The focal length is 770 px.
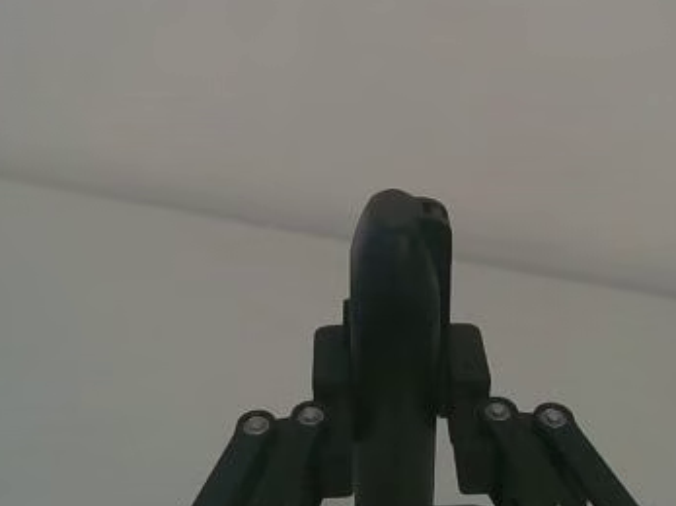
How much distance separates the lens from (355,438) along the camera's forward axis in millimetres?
160

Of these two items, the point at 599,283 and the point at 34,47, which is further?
the point at 34,47

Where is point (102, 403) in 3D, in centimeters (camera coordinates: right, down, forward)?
(-11.7, 7.5, 39.3)

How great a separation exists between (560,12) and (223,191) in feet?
0.923

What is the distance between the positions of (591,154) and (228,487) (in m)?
0.401

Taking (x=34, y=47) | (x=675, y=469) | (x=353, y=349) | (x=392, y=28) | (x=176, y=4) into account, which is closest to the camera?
(x=353, y=349)

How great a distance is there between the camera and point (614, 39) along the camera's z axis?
1.441ft

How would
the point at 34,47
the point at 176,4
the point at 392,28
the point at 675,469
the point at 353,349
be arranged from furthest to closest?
1. the point at 34,47
2. the point at 176,4
3. the point at 392,28
4. the point at 675,469
5. the point at 353,349

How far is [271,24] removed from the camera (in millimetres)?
507

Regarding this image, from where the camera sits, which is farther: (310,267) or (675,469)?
(310,267)

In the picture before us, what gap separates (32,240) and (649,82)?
16.56 inches

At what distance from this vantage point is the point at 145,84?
1.848 feet

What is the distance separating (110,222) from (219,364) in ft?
0.643

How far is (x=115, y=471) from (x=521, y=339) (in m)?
0.226

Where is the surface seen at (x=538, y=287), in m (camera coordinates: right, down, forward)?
(0.128, 0.021, 0.490)

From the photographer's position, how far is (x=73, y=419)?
1.257ft

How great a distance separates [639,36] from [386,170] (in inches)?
7.38

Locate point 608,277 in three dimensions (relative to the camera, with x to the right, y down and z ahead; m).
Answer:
(0.184, 0.016, 0.517)

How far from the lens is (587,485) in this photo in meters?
0.137

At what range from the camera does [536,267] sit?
1.741 ft

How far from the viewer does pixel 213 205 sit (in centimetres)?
59.6

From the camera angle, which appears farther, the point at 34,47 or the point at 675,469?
the point at 34,47

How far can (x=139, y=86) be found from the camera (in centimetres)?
56.6
